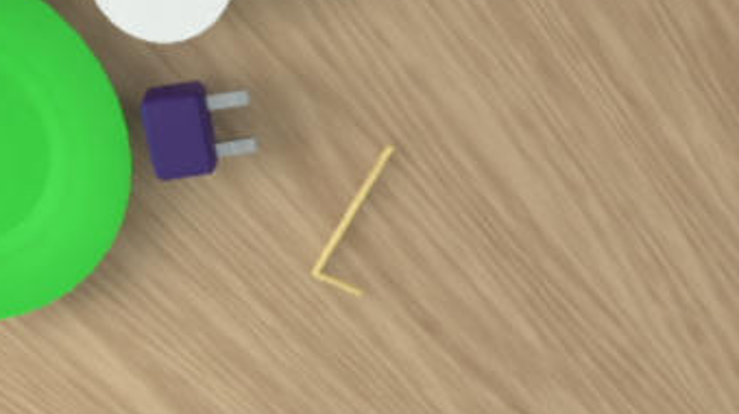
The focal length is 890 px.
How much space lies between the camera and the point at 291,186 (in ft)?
1.382

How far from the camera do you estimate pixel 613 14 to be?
1.336 feet

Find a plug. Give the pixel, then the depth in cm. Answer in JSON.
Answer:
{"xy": [188, 129], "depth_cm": 37.8}

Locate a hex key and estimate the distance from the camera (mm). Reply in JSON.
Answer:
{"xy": [345, 223], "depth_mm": 429}

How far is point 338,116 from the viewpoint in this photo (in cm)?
41.0

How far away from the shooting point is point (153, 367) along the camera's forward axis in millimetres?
453

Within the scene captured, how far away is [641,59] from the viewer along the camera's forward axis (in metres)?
0.417

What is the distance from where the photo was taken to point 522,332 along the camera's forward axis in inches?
18.50

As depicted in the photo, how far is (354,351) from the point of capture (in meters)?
0.463

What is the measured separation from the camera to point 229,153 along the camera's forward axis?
0.396 metres
